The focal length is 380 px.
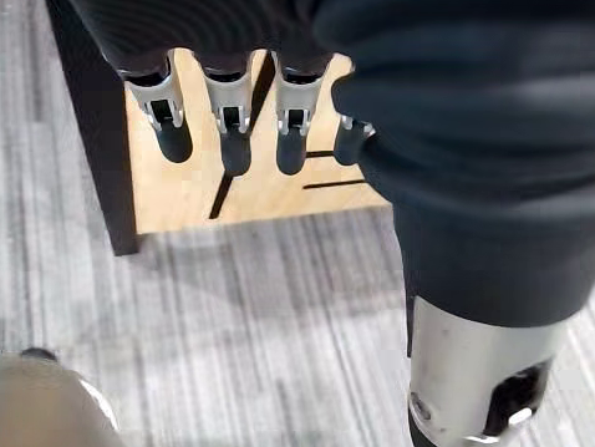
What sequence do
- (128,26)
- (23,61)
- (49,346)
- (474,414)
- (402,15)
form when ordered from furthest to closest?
1. (23,61)
2. (49,346)
3. (474,414)
4. (128,26)
5. (402,15)

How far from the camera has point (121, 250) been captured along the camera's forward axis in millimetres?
594

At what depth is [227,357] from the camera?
61.4 centimetres

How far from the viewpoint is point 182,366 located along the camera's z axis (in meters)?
0.584

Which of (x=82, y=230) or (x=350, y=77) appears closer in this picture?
(x=350, y=77)

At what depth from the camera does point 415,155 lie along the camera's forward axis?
0.223 ft

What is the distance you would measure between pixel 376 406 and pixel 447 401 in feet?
2.019

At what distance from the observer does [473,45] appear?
55mm

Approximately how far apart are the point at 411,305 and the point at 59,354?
59.3 cm

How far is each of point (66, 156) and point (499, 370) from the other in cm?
71.8

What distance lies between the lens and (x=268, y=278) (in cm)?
69.5

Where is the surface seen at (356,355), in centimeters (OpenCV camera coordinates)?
(11.1, 24.8, 69.4)

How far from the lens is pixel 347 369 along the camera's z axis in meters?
0.678

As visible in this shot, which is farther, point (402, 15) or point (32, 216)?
point (32, 216)

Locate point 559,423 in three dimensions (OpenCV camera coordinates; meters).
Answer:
(0.525, 0.404, 0.758)

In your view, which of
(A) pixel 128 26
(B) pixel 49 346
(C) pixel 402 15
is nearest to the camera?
(C) pixel 402 15

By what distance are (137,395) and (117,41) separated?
58.9cm

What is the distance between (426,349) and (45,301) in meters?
0.611

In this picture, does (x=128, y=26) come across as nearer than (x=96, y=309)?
Yes

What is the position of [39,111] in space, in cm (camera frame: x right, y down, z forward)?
(-45.3, -19.5, 65.6)

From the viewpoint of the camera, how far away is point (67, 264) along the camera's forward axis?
577 mm

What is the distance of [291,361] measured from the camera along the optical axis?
649mm

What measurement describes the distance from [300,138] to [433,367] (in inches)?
4.58
